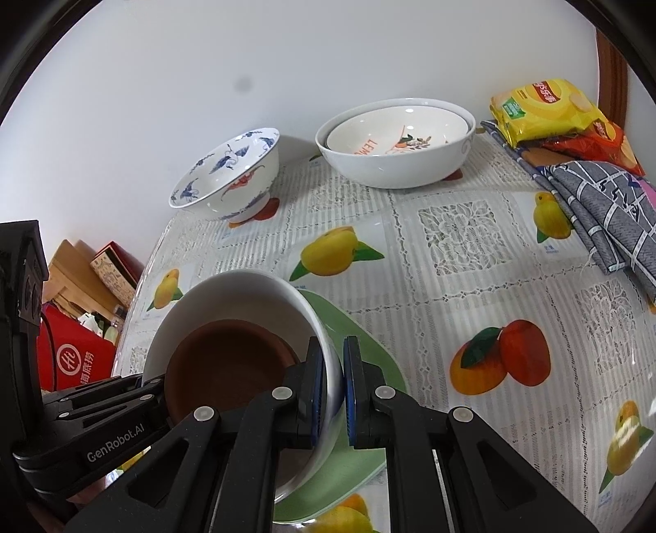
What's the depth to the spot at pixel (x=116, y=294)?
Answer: 0.595 metres
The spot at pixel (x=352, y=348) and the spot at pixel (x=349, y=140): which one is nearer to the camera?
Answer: the spot at pixel (x=352, y=348)
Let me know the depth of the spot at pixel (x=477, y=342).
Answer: 0.158 metres
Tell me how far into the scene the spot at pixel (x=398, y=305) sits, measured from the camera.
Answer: 0.195 metres
